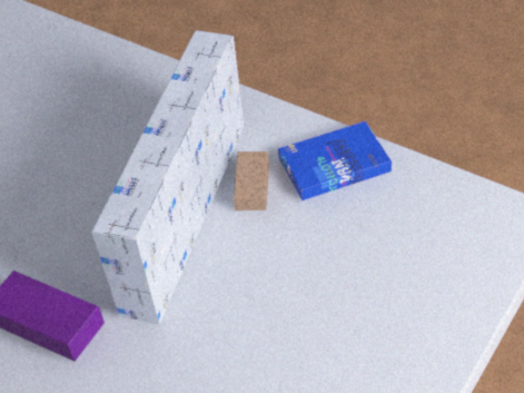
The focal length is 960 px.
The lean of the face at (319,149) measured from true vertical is 90 deg.
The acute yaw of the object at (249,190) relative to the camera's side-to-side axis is 87 deg.
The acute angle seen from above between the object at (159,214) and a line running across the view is 74 deg.
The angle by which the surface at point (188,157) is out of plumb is 0 deg.
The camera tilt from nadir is 43 deg.
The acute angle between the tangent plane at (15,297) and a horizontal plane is 0 deg.
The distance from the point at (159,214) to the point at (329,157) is 7 inches.
